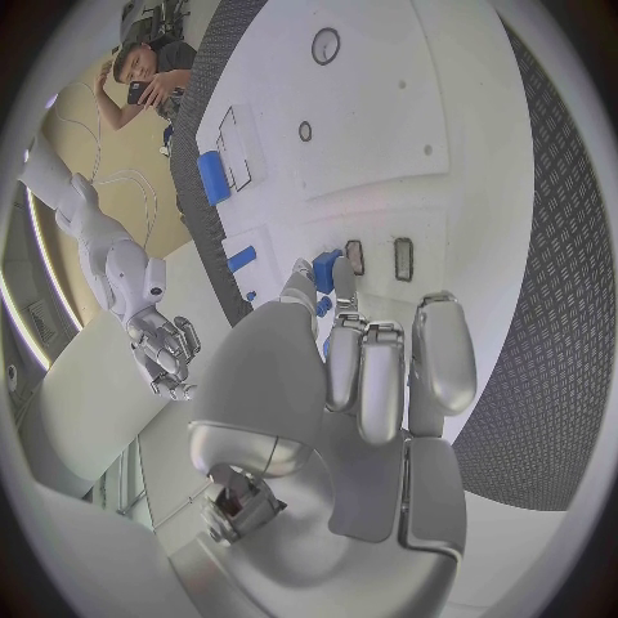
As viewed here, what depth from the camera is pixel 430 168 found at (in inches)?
2.50

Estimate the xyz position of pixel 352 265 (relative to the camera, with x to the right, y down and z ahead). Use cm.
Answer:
(3.0, -2.8, 12.6)

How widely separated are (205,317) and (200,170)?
144.9 centimetres

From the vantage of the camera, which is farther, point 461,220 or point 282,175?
point 282,175

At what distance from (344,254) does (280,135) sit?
0.319 feet

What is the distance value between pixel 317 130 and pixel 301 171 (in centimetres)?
3.0

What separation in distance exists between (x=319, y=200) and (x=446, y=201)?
0.09m

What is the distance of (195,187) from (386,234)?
1.382 ft

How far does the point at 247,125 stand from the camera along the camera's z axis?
0.12 metres

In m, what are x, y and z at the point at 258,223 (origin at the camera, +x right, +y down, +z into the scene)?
(-0.066, -0.088, 0.196)

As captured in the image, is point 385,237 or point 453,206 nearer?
point 453,206

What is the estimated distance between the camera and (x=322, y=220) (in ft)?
0.42

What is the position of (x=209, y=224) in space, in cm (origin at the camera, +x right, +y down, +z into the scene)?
(-23.4, -16.1, 33.6)

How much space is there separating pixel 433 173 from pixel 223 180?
0.771 ft

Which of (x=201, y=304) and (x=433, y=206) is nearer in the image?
(x=433, y=206)

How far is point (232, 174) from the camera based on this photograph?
0.526ft

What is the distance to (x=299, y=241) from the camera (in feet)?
0.53

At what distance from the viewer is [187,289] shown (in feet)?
3.97

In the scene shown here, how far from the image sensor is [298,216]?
0.484ft

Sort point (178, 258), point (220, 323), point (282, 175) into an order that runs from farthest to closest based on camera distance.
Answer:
point (220, 323) → point (178, 258) → point (282, 175)

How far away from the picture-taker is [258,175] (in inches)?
5.59

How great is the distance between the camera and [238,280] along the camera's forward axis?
0.973 feet

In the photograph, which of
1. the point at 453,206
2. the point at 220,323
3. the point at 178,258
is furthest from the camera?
the point at 220,323
